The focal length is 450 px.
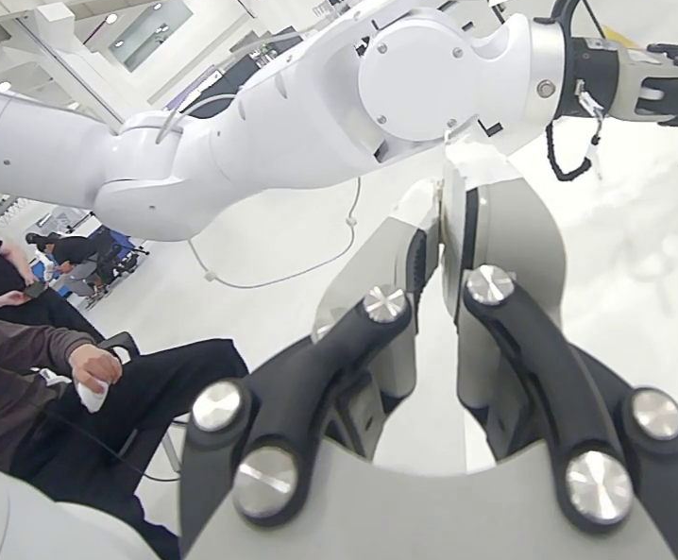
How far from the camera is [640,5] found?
193.9 centimetres

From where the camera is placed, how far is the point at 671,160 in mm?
345

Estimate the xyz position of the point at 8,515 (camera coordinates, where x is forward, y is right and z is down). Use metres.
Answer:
(0.396, -0.247, 0.176)

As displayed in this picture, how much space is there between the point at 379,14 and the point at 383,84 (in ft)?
0.14

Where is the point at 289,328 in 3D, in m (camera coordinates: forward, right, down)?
(2.557, -0.240, 0.243)

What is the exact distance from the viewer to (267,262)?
3.33 metres

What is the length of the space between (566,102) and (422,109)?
0.315 ft

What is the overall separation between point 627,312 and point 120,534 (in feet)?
1.61

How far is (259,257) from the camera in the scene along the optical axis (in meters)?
3.50

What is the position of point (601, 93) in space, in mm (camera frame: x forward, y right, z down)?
(248, 170, -117)

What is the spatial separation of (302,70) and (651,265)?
29.2cm

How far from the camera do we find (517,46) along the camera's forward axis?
0.24m

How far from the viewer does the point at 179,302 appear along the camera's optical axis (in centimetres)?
383.1

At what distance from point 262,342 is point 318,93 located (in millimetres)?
2410

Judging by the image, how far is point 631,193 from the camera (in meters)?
0.36

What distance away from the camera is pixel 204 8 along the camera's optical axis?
5.67m

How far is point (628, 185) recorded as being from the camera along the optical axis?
0.37 meters
